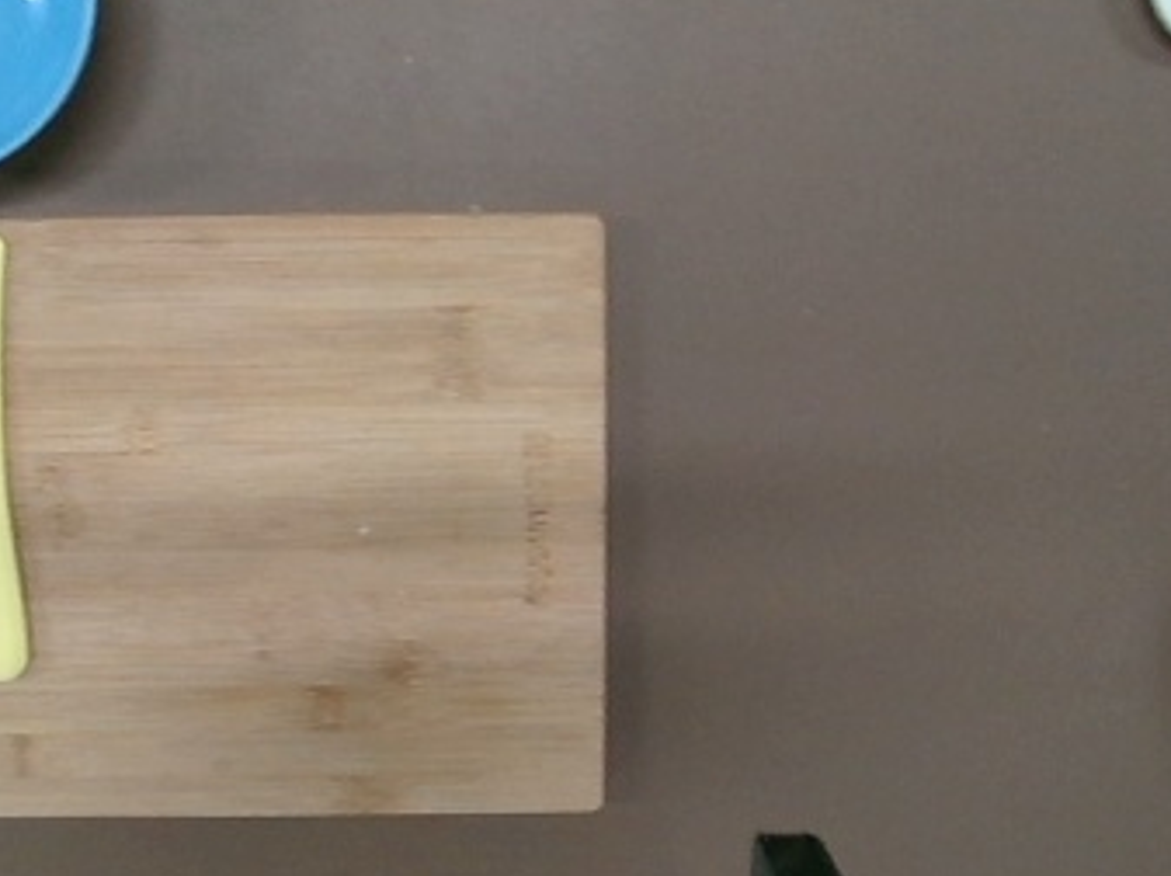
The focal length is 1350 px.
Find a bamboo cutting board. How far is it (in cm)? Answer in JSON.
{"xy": [310, 446], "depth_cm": 52.3}
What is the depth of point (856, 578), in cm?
54.2
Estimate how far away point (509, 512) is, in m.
0.525
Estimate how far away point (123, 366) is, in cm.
52.0
